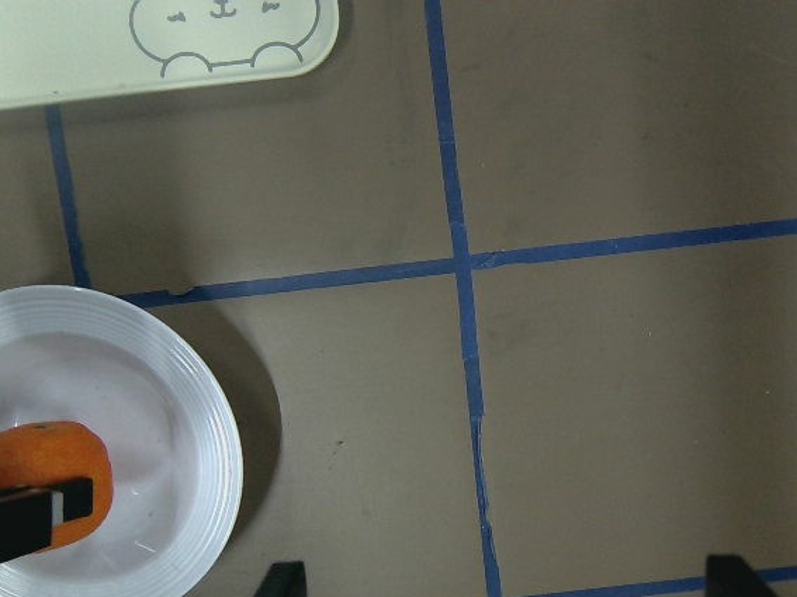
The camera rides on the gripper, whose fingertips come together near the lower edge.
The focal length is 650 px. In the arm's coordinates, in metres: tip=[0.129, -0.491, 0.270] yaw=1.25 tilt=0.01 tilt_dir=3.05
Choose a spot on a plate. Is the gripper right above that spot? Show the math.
Plate: pixel (89, 358)
Where the gripper would land: (473, 389)
Error right in the image ≈ -0.243 m
Error up in the image ≈ 0.026 m
Image right, in the arm's axes = (cos(yaw), sin(yaw)) = (cos(1.25), sin(1.25)) = (0.315, 0.949)
Image up, in the arm's axes = (-sin(yaw), cos(yaw)) = (-0.949, 0.315)
Move = error right × image right + error up × image up = -0.243 × (0.315, 0.949) + 0.026 × (-0.949, 0.315) = (-0.101, -0.222) m
Goal = tip + move = (0.129, -0.491) + (-0.101, -0.222) = (0.028, -0.713) m
Length of the move = √((-0.101)² + (-0.222)²) = 0.244 m
Lined up (within 0.02 m)? 0.244 ≥ 0.02, so no
